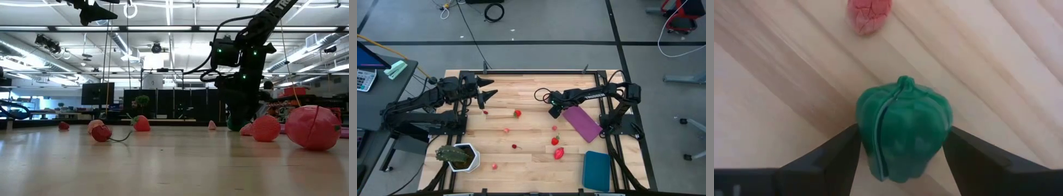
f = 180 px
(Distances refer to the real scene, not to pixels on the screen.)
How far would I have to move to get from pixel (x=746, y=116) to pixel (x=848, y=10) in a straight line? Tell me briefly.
9.1 cm or so.
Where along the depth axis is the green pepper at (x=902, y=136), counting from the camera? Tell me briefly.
Approximately 8.2 cm.
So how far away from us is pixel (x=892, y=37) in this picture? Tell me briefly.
11.7 cm, roughly.
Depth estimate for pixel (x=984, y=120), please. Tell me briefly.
12.6 cm, roughly.
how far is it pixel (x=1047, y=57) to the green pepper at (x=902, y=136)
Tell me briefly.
It comes to 13.1 cm.
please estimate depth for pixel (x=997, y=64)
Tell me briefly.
I'd estimate 12.6 cm.
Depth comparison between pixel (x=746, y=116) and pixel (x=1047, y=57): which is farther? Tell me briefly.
Pixel (x=1047, y=57) is further.
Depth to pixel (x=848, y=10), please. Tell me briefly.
Pixel (x=848, y=10) sits about 10.8 cm away.
